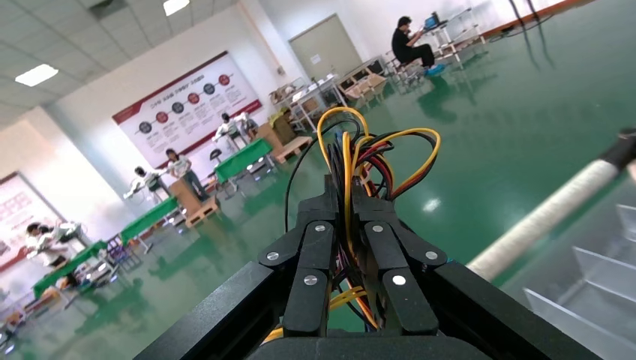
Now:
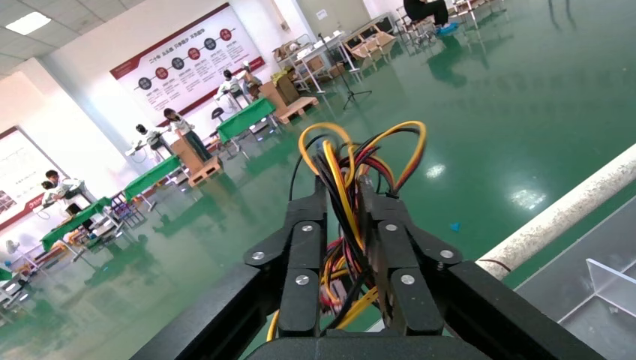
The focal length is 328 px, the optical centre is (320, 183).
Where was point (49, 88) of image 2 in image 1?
[52, 134]
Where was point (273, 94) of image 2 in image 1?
[270, 135]
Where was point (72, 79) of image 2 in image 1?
[75, 125]
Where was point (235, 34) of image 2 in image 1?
[233, 79]
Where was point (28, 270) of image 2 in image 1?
[17, 320]
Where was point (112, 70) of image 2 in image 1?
[114, 116]
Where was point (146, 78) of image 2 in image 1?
[147, 122]
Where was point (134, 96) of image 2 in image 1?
[135, 140]
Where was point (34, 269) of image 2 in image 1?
[22, 319]
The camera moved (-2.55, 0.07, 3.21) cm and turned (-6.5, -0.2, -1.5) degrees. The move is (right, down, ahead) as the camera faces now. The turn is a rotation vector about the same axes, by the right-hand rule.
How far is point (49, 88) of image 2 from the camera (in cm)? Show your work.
Match in image 1: (52, 134)
Lens distortion: small
Corrected for the turn = (52, 134) rotated by (6.5, 0.2, 1.5) degrees = (49, 88)
Shift in x = 49 − 49 = 0 px, too small to triangulate
Estimated depth ≈ 635.4 cm
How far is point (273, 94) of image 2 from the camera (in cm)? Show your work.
Match in image 1: (270, 135)
Lens distortion: small
Corrected for the turn = (270, 135) rotated by (6.5, 0.2, 1.5) degrees = (272, 95)
Shift in x = 272 − 273 = -1 px, too small to triangulate
Estimated depth ≈ 701.1 cm
